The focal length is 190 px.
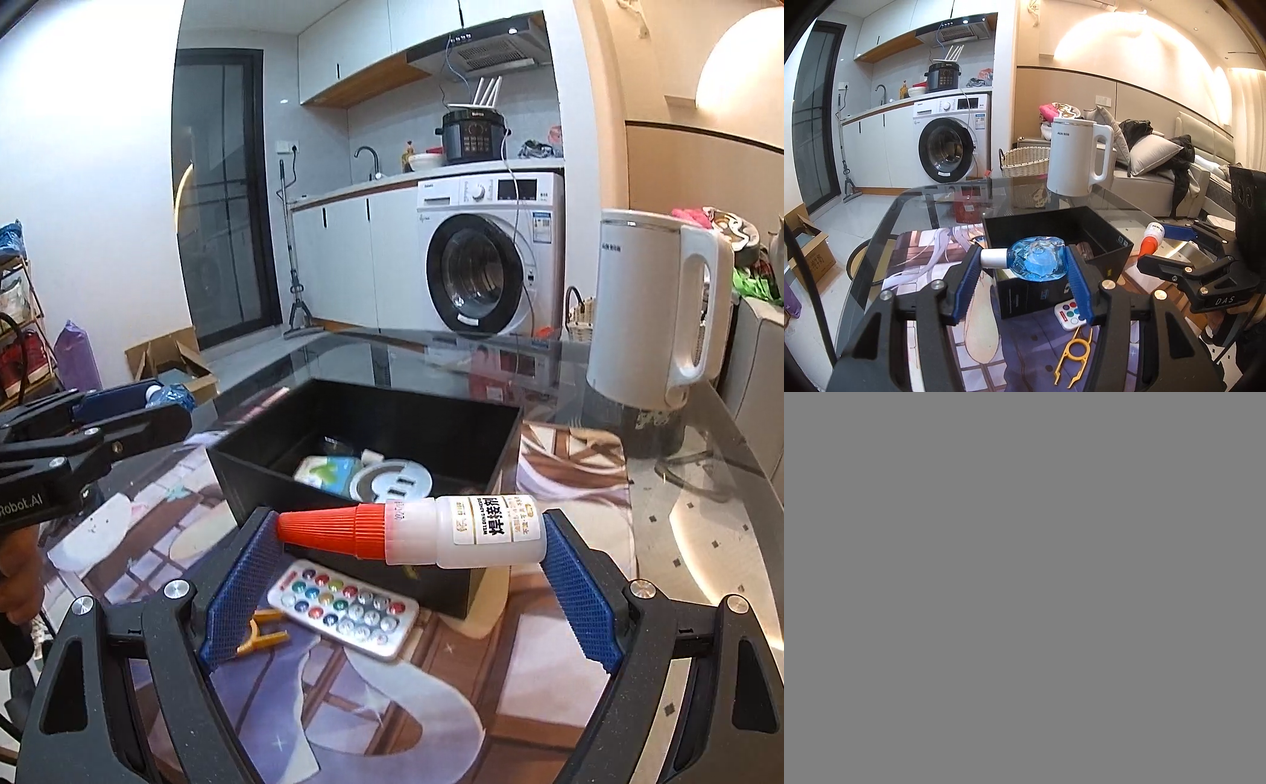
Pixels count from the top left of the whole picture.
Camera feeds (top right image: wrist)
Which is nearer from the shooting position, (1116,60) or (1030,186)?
(1030,186)

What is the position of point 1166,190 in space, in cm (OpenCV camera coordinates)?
(109.3, -8.2, 111.8)

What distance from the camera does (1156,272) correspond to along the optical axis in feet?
0.40

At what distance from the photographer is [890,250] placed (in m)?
0.27

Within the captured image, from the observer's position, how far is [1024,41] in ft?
4.47

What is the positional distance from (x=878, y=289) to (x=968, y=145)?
3.557ft

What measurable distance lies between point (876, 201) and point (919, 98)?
3.615 feet

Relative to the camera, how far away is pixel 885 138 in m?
1.27

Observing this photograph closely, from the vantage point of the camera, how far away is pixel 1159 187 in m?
1.11

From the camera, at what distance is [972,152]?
45.40 inches

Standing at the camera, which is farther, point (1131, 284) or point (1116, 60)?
point (1116, 60)

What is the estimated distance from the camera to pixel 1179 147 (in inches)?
39.86

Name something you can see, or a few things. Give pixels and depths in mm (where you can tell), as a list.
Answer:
- blue translucent bottle (1036,262): 108 mm
- white kettle (1078,157): 492 mm
- black box (1112,238): 244 mm
- yellow plastic clip (1074,359)
- glass table (916,205)

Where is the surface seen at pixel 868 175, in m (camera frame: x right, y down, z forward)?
(-1.640, -0.258, 1.420)

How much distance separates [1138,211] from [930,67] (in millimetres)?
1662

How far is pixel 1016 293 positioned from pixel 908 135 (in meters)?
1.57

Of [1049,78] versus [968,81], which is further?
[1049,78]

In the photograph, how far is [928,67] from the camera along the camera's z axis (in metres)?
1.40
